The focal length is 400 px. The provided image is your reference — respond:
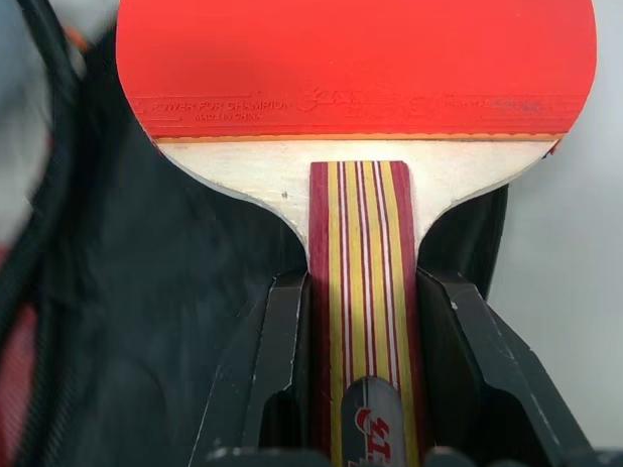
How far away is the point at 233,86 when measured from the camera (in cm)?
10.8

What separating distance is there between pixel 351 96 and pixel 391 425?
8.2 cm

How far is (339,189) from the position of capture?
9.9 cm

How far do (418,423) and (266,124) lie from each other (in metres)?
0.080

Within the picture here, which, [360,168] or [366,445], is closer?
[366,445]

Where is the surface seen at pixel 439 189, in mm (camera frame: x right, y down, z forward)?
(33, -11, 102)

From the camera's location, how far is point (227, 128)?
4.26 inches

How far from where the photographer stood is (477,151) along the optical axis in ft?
0.350

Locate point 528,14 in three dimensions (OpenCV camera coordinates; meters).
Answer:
(0.064, -0.064, 0.116)

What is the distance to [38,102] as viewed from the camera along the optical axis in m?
0.170

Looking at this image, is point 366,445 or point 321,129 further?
point 321,129

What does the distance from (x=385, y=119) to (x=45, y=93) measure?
6.08 inches

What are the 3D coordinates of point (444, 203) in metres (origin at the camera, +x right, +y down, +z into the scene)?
(0.033, -0.008, 0.100)

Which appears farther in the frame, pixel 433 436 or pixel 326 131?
pixel 326 131

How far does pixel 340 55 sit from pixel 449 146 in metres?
0.039

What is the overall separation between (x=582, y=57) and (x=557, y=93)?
0.050ft

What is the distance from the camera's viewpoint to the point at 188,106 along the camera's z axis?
108 mm

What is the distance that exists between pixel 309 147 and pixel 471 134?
4.4 cm

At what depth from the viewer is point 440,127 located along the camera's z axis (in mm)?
109

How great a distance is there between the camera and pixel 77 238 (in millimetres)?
148

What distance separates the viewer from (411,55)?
0.367ft
